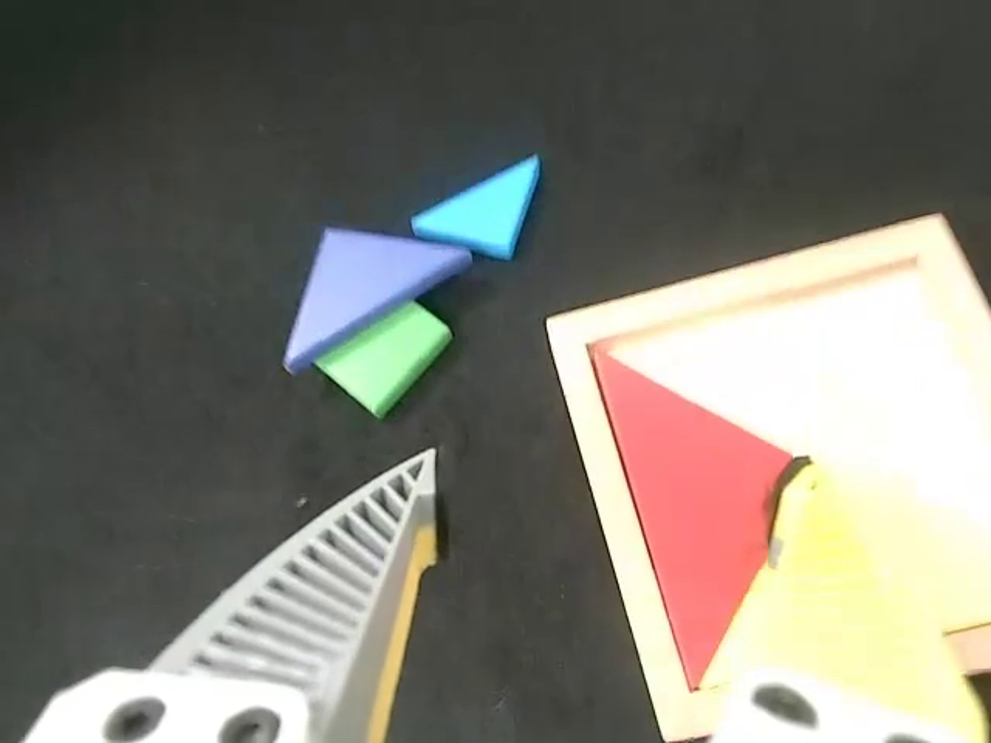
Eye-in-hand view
[INFO] the red triangle at (688,494) camera range: 19.2 cm
[INFO] the green square at (386,355) breadth: 2.3 cm
[INFO] distance from camera to the green square at (386,355): 21.2 cm
[INFO] real distance the purple triangle at (364,280) to the blue triangle at (486,206): 4.6 cm
[INFO] distance the green square at (386,355) to the red triangle at (688,494): 9.5 cm
[INFO] the green square at (386,355) measured length: 3.5 cm
[INFO] the blue triangle at (486,206) observed depth: 22.3 cm
